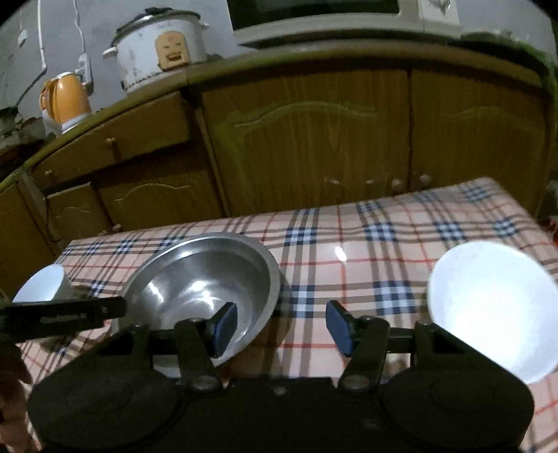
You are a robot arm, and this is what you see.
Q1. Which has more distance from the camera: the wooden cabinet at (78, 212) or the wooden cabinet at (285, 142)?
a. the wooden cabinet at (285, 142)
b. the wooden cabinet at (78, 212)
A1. b

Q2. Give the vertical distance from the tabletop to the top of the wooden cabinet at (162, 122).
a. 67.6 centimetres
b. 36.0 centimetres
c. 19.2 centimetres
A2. c

